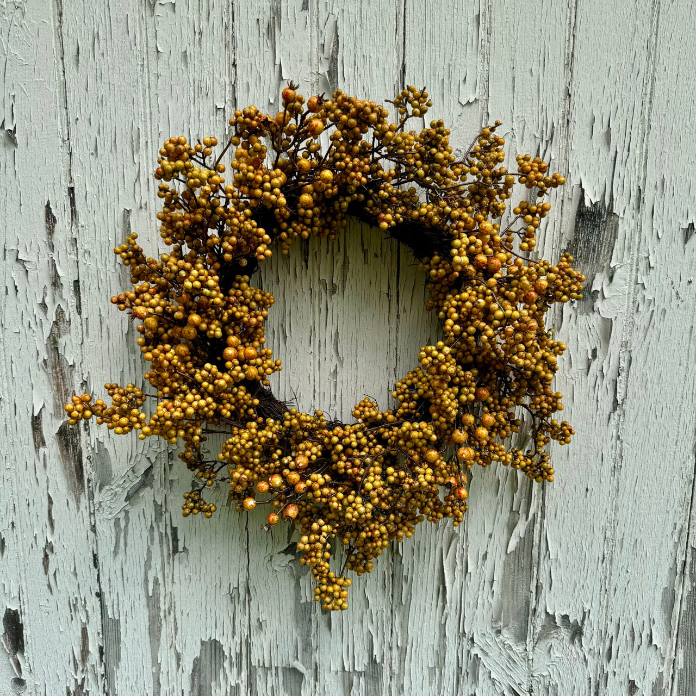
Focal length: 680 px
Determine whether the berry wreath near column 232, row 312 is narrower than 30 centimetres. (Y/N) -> N.
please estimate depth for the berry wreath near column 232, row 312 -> 56.6 centimetres.
